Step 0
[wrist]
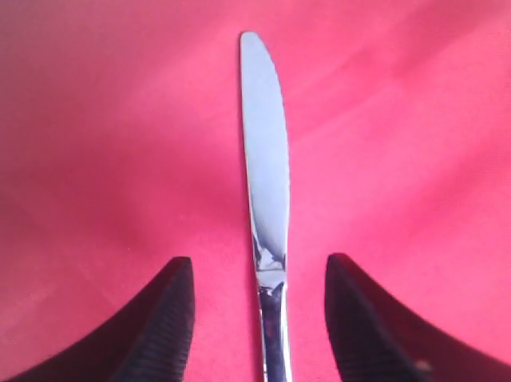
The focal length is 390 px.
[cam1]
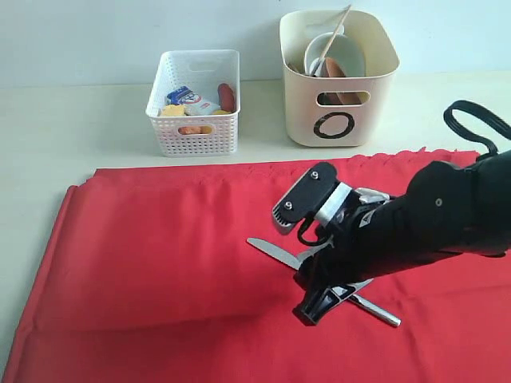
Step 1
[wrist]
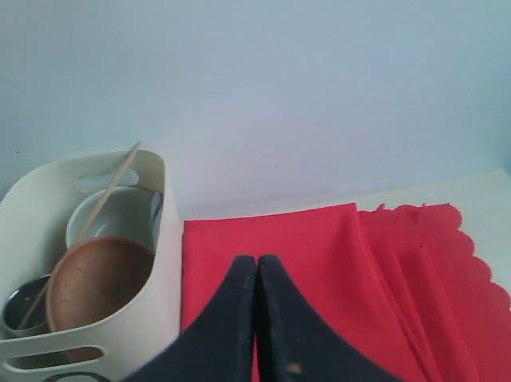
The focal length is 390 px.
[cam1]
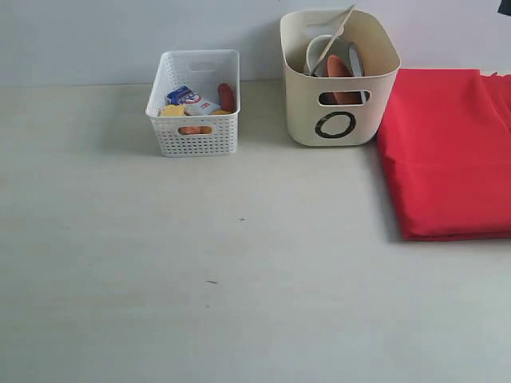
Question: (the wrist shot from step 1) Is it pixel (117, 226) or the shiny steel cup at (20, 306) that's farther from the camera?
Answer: pixel (117, 226)

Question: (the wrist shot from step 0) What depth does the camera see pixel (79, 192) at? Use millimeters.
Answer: 149

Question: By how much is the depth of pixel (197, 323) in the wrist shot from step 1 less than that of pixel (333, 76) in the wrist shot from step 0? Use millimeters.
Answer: 85

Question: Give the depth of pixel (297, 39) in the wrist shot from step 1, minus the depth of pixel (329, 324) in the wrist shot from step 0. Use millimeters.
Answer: 319

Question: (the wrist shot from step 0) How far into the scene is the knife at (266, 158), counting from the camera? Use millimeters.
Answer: 157

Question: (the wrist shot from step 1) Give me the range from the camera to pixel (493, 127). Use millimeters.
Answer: 544

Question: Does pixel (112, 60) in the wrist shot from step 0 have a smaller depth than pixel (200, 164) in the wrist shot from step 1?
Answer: yep

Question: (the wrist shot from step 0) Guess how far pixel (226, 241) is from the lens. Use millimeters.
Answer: 150

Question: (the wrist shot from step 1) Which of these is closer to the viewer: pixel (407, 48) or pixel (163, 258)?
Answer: pixel (163, 258)

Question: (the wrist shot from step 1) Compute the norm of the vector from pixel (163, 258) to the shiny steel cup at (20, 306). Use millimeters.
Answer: 162

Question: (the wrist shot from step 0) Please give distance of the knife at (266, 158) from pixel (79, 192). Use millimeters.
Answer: 72

